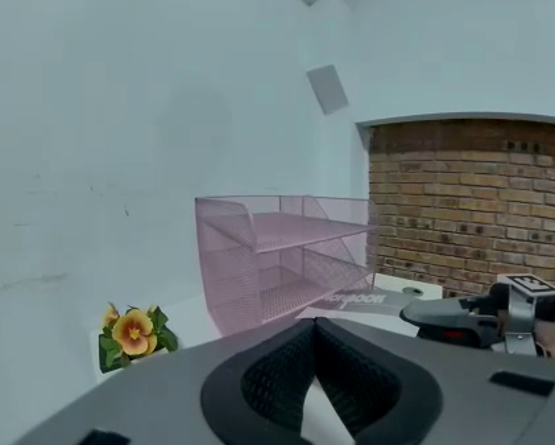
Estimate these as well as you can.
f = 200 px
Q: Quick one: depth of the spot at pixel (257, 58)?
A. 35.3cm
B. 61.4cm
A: B
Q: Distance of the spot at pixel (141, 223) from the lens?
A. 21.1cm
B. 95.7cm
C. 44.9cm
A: C
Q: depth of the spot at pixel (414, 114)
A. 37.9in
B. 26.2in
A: B
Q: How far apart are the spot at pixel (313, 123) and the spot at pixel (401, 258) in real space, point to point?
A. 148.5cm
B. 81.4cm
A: B
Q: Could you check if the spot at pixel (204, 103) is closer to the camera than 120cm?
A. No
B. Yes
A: B
